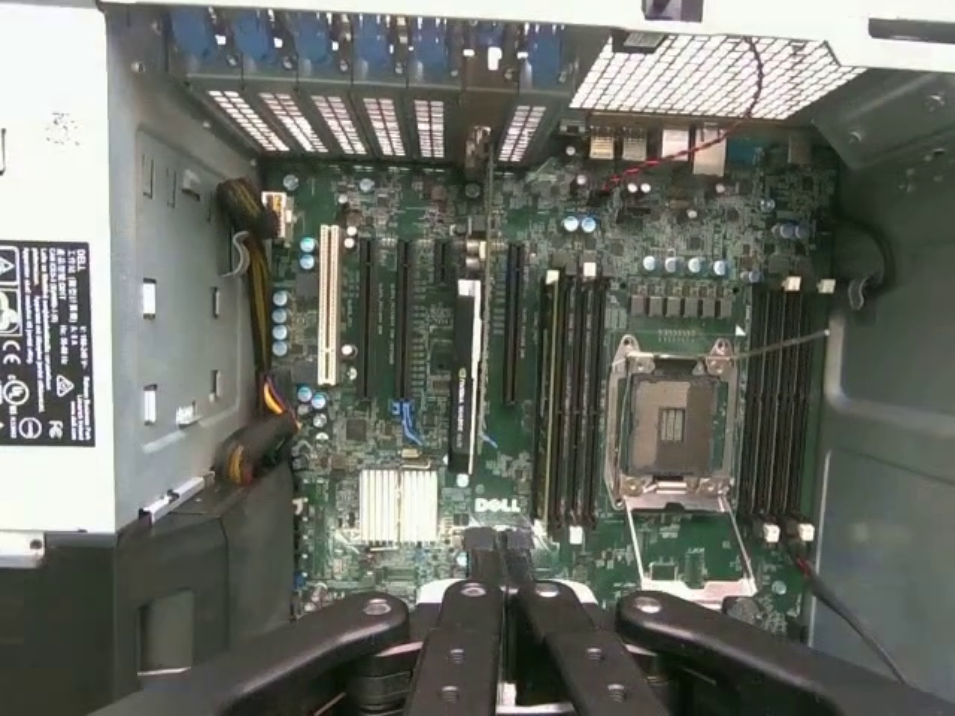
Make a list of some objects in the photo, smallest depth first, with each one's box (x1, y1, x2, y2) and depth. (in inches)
- black cable bundle: [216, 178, 281, 376], 10.0 in
- black cable bundle: [213, 412, 298, 485], 10.5 in
- black cable bundle: [789, 549, 910, 685], 12.6 in
- green computer motherboard: [266, 142, 836, 632], 13.1 in

